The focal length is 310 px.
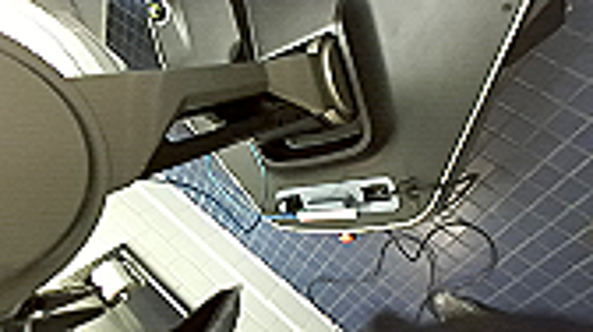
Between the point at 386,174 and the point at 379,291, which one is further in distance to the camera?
the point at 379,291

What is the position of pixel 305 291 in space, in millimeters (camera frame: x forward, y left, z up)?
(1162, -65, -463)

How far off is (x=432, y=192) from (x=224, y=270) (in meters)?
0.978

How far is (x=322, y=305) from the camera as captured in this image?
1.139 metres

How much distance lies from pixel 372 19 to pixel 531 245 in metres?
0.658

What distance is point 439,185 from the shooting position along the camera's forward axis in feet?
1.452

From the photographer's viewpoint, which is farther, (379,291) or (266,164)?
(379,291)

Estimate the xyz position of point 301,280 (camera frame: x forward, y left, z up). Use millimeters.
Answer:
(1146, -51, -417)

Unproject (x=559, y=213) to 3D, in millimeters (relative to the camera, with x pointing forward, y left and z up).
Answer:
(654, -581, -96)

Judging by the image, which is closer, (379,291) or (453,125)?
(453,125)

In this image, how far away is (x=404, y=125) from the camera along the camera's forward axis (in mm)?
429

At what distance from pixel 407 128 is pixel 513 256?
557 millimetres

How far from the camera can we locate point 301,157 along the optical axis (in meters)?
0.515

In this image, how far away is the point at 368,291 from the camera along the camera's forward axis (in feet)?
3.300

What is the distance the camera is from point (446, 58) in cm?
38.3

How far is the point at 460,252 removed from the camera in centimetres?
80.2

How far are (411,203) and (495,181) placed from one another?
35.8 cm

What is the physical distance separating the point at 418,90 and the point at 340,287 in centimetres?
83.2

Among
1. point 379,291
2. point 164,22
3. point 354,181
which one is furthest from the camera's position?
point 379,291

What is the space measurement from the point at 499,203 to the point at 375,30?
54.0 centimetres

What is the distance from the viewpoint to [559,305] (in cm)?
72.9

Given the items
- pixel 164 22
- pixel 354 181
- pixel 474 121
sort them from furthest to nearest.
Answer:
pixel 164 22, pixel 354 181, pixel 474 121

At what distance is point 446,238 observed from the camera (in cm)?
80.4
